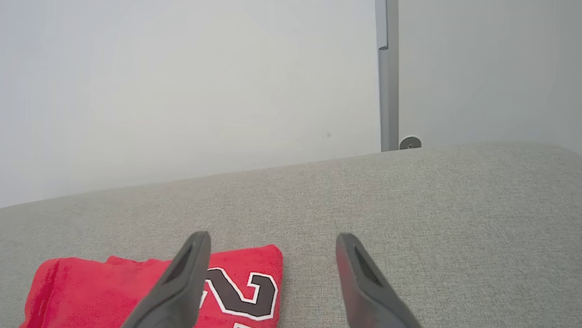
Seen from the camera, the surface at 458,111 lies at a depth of 25.5 in.
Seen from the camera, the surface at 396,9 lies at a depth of 22.8 in.
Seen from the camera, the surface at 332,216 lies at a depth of 13.3 in.
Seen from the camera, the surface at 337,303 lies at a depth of 9.5 in.
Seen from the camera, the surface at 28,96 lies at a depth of 26.5 in.
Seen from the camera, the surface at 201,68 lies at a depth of 25.2 in.
